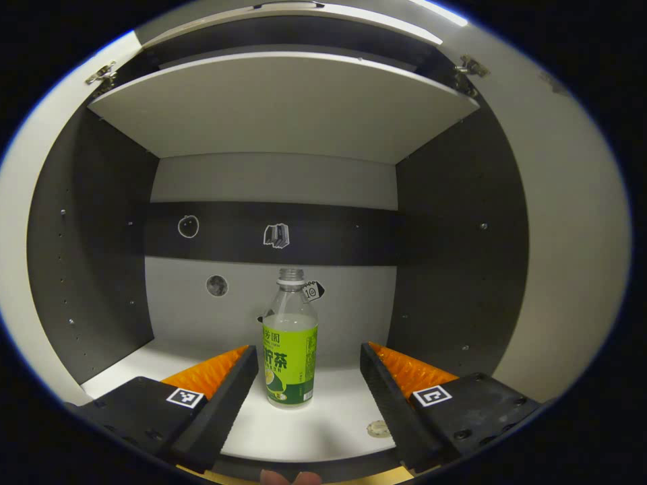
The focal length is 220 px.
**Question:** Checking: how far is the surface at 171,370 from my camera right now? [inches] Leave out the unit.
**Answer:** 9.2

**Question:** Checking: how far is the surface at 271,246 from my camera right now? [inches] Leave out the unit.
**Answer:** 13.9

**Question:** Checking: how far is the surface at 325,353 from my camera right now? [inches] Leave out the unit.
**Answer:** 14.5

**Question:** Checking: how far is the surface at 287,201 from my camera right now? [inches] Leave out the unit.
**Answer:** 14.2

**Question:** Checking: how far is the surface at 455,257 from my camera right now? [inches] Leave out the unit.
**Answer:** 9.3

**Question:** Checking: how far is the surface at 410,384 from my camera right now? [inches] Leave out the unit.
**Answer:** 3.4

